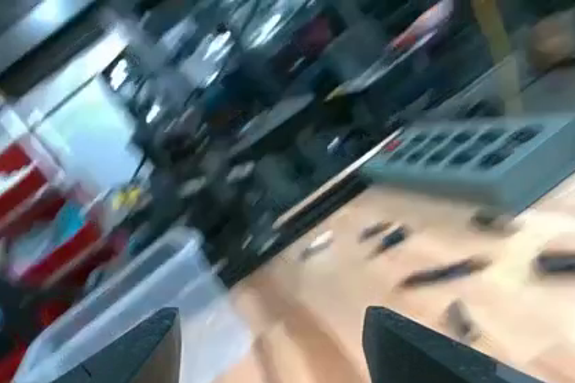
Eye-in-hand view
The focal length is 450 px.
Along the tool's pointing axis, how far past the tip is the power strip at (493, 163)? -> 36.6 cm forward.
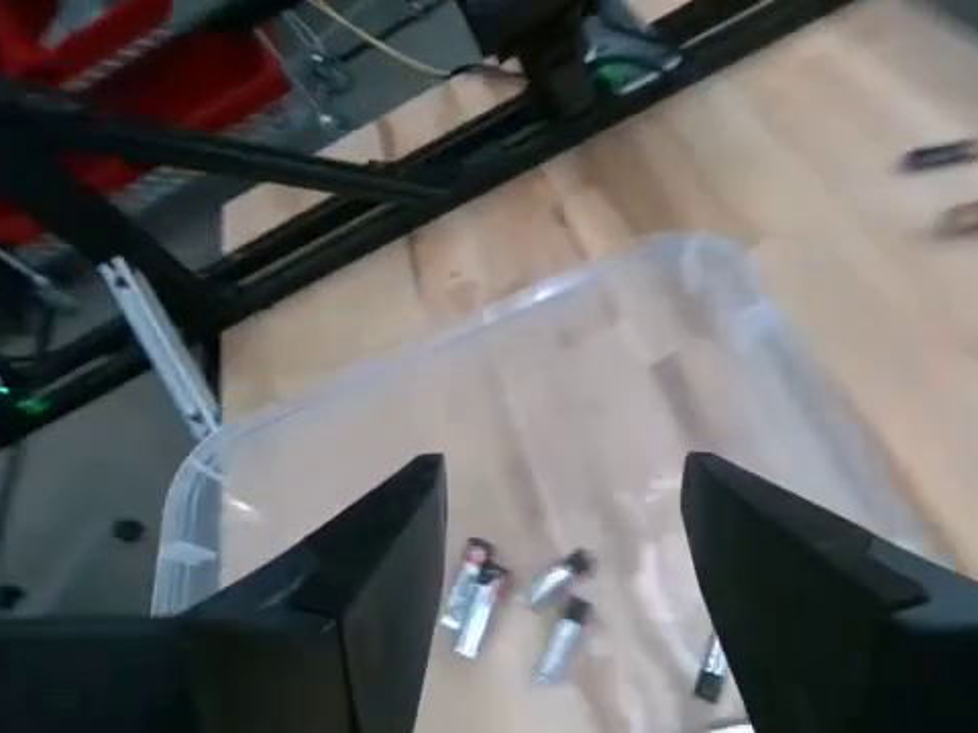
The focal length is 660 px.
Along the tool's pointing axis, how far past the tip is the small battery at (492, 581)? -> 20.9 cm forward.
